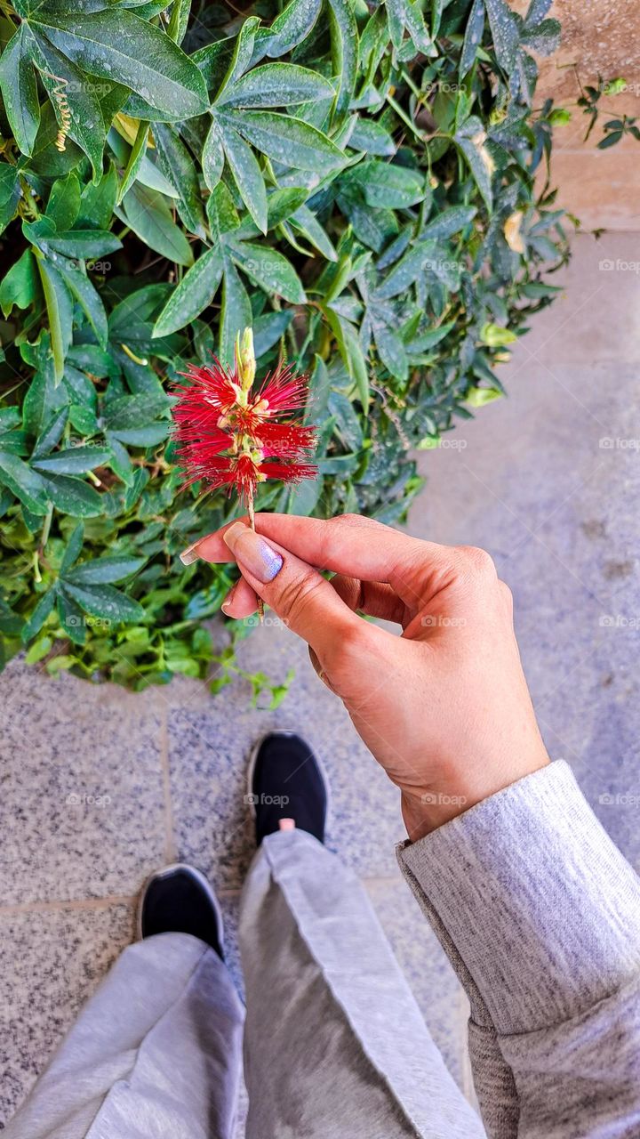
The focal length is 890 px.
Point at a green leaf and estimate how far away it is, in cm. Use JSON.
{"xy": [128, 57], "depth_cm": 36.9}
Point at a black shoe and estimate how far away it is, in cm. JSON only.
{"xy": [286, 786], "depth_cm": 92.3}
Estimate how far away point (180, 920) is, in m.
0.873
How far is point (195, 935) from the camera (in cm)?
89.0
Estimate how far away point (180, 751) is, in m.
0.930
